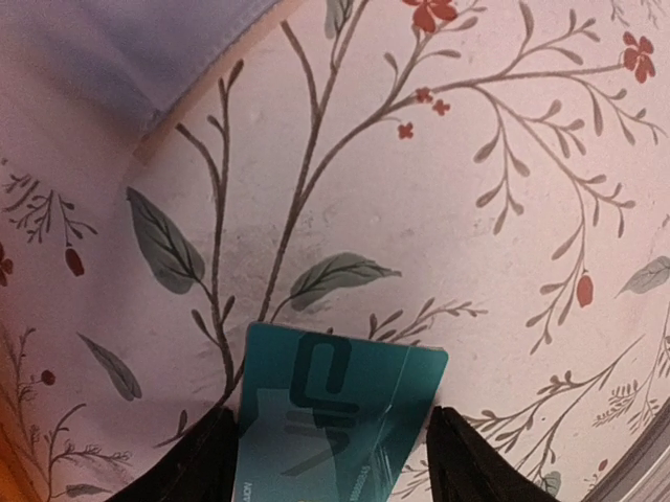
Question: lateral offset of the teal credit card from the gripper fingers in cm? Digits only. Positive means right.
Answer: 0.1

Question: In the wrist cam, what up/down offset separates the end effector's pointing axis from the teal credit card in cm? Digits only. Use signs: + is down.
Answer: -0.6

